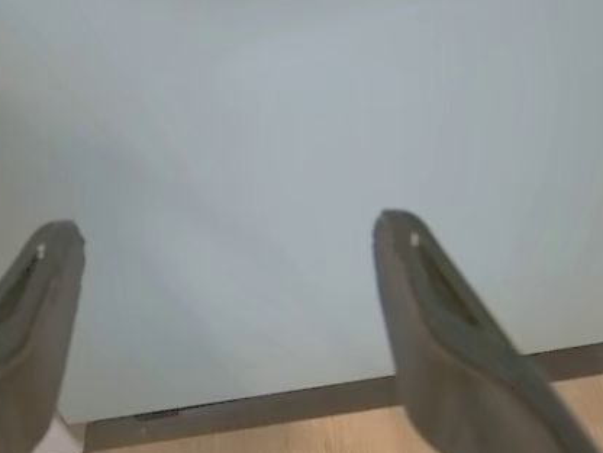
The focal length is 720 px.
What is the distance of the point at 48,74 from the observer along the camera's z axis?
264 millimetres

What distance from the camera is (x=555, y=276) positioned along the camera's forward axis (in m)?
0.412

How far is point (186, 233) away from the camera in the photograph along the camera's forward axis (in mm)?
343

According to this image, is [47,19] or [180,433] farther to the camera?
[180,433]

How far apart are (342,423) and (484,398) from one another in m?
0.483

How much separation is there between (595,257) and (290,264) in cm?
16.8

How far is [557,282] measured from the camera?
1.368 ft

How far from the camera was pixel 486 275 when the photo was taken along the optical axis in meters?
0.401

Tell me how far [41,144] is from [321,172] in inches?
4.89

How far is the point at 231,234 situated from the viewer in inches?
13.73

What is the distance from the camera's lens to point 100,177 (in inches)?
12.13

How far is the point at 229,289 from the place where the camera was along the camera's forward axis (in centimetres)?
38.1

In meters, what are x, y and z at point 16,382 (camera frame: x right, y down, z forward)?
(-0.032, 0.018, 0.080)

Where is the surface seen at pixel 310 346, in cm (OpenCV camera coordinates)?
(0.5, 7.1, 43.3)

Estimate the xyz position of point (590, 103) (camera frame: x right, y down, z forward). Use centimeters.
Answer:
(12.6, -5.3, 31.6)

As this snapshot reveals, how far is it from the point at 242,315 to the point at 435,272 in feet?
1.026

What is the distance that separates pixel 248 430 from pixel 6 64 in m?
0.366

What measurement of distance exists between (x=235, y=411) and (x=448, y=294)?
48.6 cm

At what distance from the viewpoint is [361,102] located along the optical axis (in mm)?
297
